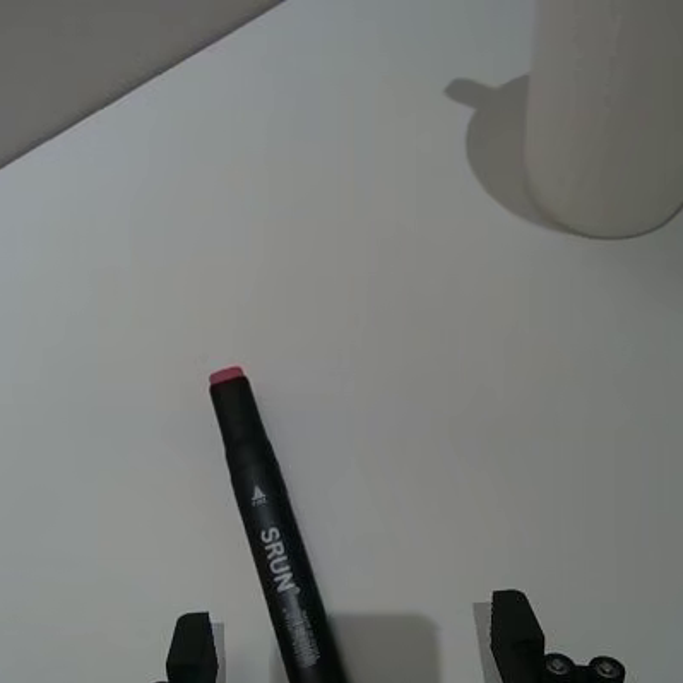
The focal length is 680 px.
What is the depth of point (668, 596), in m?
0.19
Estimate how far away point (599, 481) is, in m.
0.21
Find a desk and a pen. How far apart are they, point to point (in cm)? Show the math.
Desk: pixel (35, 512), depth ≈ 21.1 cm
Pen: pixel (273, 548), depth ≈ 18.8 cm
Offset across the image ≈ 7.7 cm
Depth offset = 21.1 − 18.8 = 2.3 cm
Total distance = √(offset across the image² + depth offset²) = √(7.7² + 2.3²) = 8.0 cm
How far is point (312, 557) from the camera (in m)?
0.20
